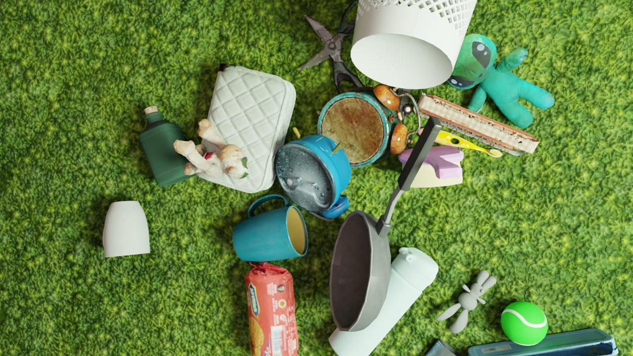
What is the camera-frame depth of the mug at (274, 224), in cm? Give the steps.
Opposite edges: (232, 232), (307, 232)
Real size parallel to the image plane ≈ 12.3 cm
Apparent size = 307 − 232 = 75 px
Focal length ≈ 450 px
Distance from the camera = focal length × real size ÷ apparent size = 450 × 12.3 ÷ 75 = 73.8 cm
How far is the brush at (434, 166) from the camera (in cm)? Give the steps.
Opposite edges: (398, 159), (463, 154)
Real size parallel to the image plane ≈ 9.0 cm
Apparent size = √((463 − 398)² + (159 − 154)²) = 65 px
Distance from the camera = focal length × real size ÷ apparent size = 450 × 9.0 ÷ 65 = 62.3 cm
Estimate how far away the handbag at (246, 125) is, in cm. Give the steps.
Opposite edges: (260, 72), (230, 188)
Real size parallel to the image plane ≈ 19.6 cm
Apparent size = √((260 − 230)² + (188 − 72)²) = 120 px
Distance from the camera = focal length × real size ÷ apparent size = 450 × 19.6 ÷ 120 = 73.5 cm
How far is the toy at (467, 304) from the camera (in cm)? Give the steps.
Opposite edges: (493, 276), (449, 329)
Real size parallel to the image plane ≈ 11.0 cm
Apparent size = √((493 − 449)² + (329 − 276)²) = 69 px
Distance from the camera = focal length × real size ÷ apparent size = 450 × 11.0 ÷ 69 = 71.7 cm
